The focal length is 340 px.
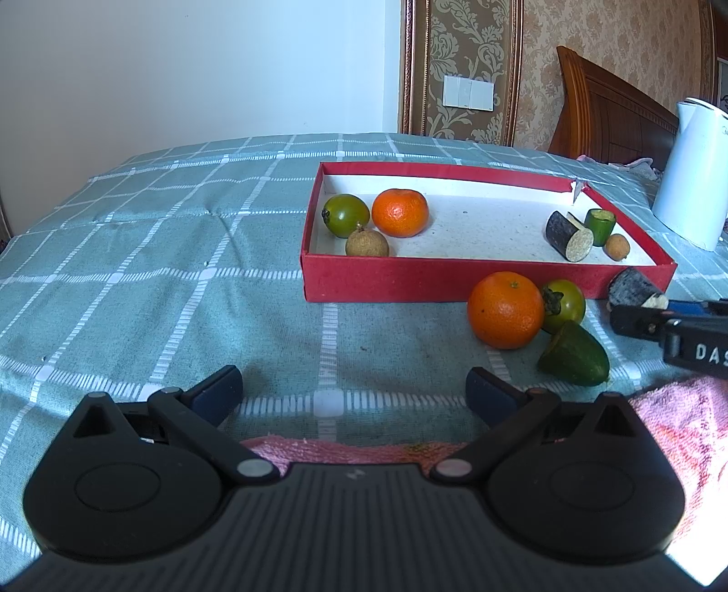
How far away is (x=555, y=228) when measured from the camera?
0.249 metres

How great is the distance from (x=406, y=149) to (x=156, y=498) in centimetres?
56.2

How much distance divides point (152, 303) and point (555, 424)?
0.229 meters

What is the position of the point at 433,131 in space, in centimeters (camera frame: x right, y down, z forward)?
(21.6, -42.6, 84.0)

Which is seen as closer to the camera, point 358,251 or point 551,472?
point 551,472

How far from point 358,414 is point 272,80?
0.853 meters

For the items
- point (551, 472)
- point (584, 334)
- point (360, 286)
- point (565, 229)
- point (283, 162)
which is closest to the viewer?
point (551, 472)

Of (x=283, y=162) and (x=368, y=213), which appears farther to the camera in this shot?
(x=283, y=162)

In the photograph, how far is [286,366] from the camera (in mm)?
162

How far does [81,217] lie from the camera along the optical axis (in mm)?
324

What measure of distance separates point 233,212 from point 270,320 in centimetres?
17.2

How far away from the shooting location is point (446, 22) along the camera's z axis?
26.12 inches

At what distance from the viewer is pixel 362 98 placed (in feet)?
2.674

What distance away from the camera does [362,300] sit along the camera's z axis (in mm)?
202

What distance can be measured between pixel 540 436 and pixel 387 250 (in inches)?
6.27

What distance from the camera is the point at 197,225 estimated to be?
0.289 metres

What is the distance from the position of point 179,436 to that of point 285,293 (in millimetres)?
144

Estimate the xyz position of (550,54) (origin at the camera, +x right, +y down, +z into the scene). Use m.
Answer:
(0.680, -0.810, 0.822)

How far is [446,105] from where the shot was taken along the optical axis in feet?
2.639

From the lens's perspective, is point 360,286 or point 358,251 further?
point 358,251

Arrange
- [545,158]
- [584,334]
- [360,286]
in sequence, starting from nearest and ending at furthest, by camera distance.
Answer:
[584,334] < [360,286] < [545,158]

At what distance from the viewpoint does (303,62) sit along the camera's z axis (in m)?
0.721

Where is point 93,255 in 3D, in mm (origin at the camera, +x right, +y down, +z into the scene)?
(-250, -31, 253)
